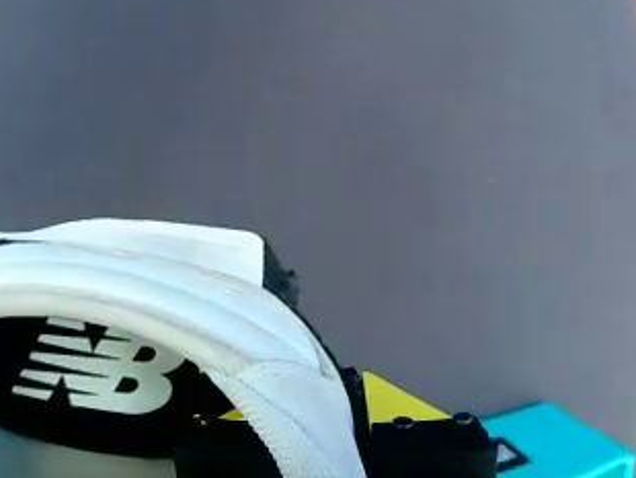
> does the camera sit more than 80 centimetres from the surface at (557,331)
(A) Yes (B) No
(B)
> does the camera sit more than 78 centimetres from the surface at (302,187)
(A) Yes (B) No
(B)
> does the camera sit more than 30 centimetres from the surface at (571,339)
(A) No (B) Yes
(B)
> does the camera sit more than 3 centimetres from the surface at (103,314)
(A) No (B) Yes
(B)
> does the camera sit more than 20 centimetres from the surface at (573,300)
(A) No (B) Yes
(B)
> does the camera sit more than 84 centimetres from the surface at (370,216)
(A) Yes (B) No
(B)
